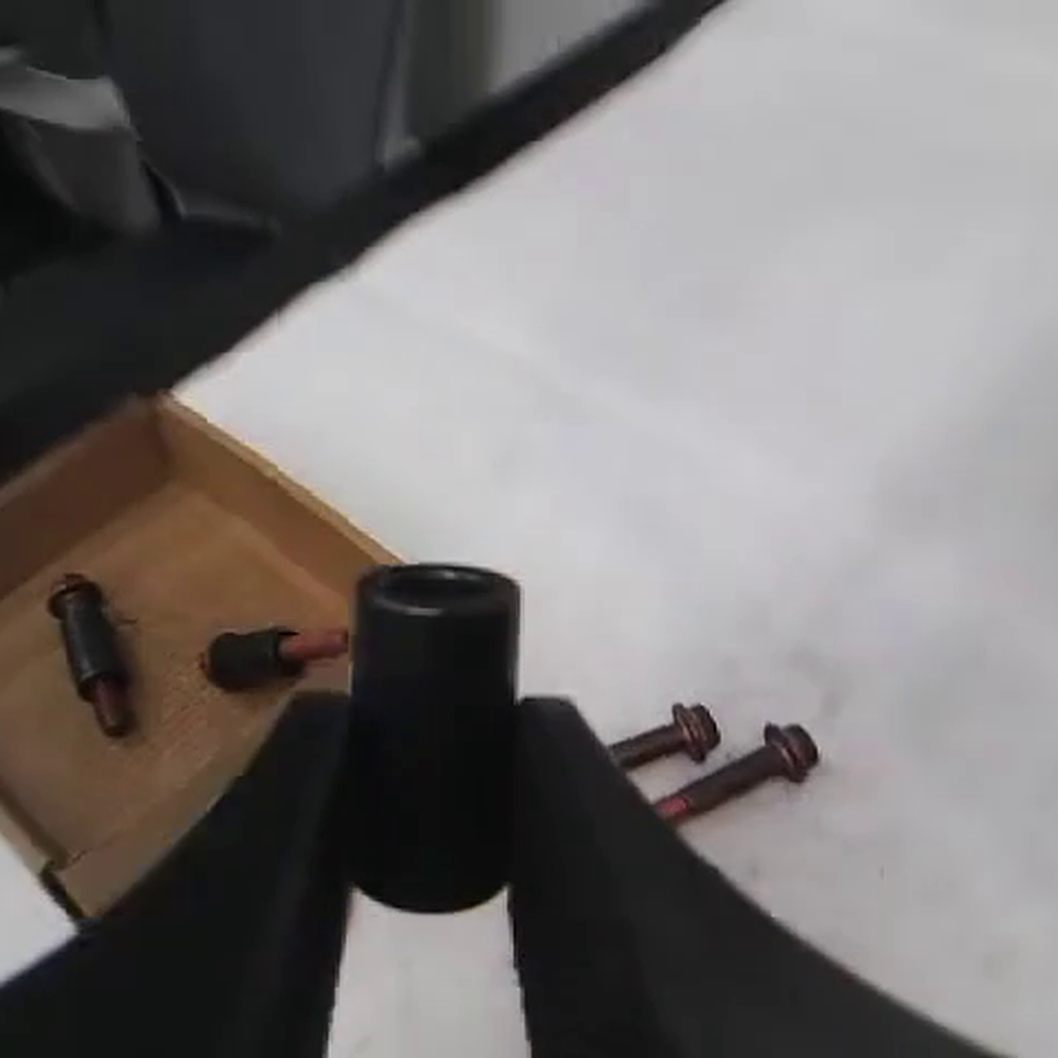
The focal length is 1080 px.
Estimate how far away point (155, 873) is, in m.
0.080
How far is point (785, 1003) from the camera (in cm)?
6.4
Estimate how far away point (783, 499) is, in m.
0.445
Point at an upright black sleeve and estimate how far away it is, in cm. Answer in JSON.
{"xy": [435, 649], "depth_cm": 11.0}
